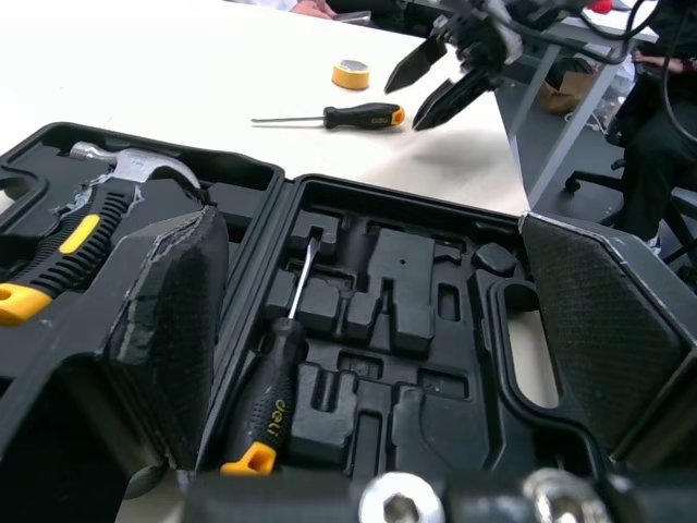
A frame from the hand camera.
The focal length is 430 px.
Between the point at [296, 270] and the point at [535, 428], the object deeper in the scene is the point at [296, 270].
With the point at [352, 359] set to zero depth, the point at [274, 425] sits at -51 mm.
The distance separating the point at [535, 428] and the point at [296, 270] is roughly 160 mm.
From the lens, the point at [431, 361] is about 246 mm away.
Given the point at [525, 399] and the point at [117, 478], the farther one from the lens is the point at [525, 399].
